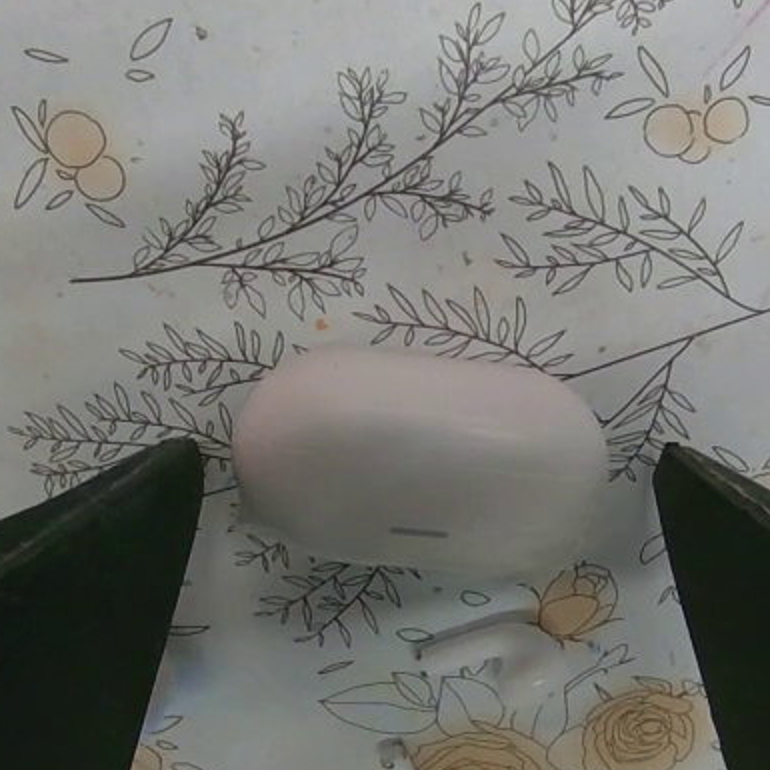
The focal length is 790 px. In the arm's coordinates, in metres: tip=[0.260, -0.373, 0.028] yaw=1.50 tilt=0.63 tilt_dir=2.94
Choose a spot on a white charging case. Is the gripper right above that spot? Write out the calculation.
White charging case: pixel (415, 461)
Going straight down, the gripper lands at: (429, 464)
Gap right in the picture ~ -0.004 m
Gap up in the picture ~ 0.008 m
Picture right, in the arm's axes = (cos(yaw), sin(yaw)) = (cos(1.50), sin(1.50)) = (0.071, 0.997)
Picture up, in the arm's axes = (-sin(yaw), cos(yaw)) = (-0.997, 0.071)
Move = gap right * picture right + gap up * picture up = -0.004 * (0.071, 0.997) + 0.008 * (-0.997, 0.071) = (-0.008, -0.003) m
New position = tip + move = (0.260, -0.373) + (-0.008, -0.003) = (0.252, -0.376) m
Length of the move = sqrt((-0.008)**2 + (-0.003)**2) = 0.009 m
Lined up (within 0.02 m)? 0.009 < 0.02, so yes
